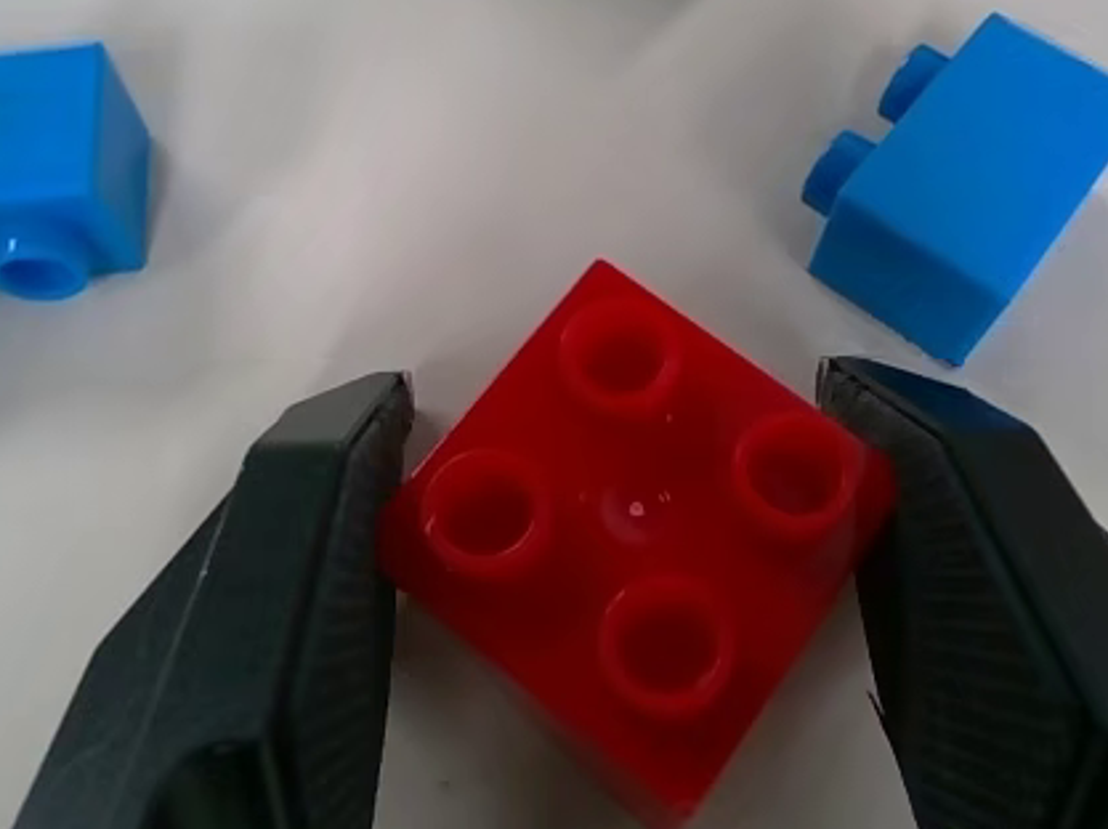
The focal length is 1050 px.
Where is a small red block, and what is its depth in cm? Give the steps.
Location: (644, 538)
Endpoints: (479, 397), (794, 666)
Apparent size = √((794 - 479)² + (666 - 397)²) = 414 px
True size ≈ 3.2 cm
Depth = focal length × true size / apparent size = 1050 × 3.2 / 414 = 8.1 cm
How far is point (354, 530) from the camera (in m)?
0.083
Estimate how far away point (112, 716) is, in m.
0.063
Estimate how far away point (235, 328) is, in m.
0.118
